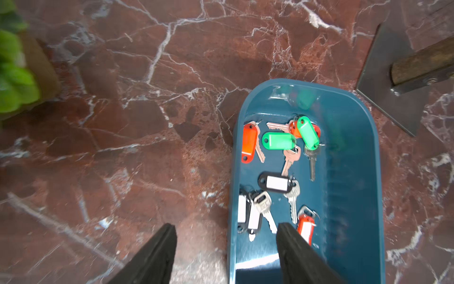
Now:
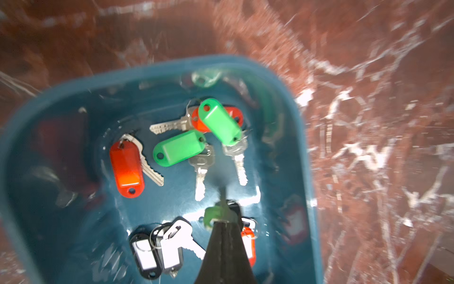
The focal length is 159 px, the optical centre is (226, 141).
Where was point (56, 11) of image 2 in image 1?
[68, 151]
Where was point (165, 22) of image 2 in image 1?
[145, 156]
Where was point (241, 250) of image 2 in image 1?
on the gripper
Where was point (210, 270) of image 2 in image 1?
on the gripper
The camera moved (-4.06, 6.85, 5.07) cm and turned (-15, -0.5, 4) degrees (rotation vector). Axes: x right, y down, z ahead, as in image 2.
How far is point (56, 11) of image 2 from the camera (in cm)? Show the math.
Match in image 1: (68, 151)
Lens distortion: small, but non-square pixels can throw off triangulation
Depth ≈ 11.9 cm
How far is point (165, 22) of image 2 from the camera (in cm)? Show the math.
Match in image 1: (145, 156)
Lens distortion: small, but non-square pixels can throw off triangulation
Depth ≈ 13.5 cm
